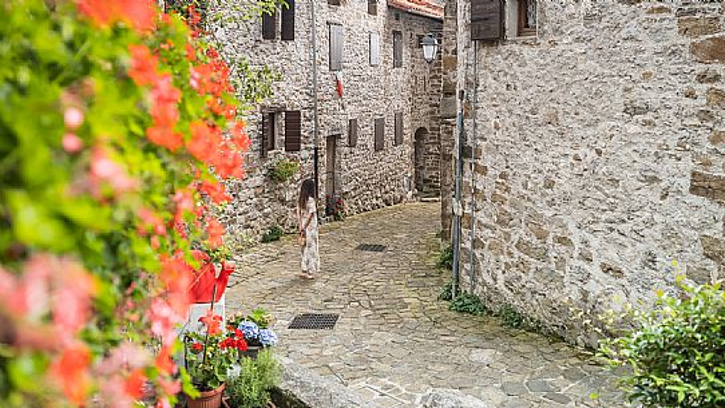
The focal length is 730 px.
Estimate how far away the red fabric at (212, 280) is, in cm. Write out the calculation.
Edge pixels: (222, 262), (203, 303)
Real size ≈ 32.1 cm
Size in the image = √((222 - 203)² + (303 - 262)²) = 45 px
Distance = focal length × real size / size in the image = 730 × 32.1 / 45 = 520.7 cm
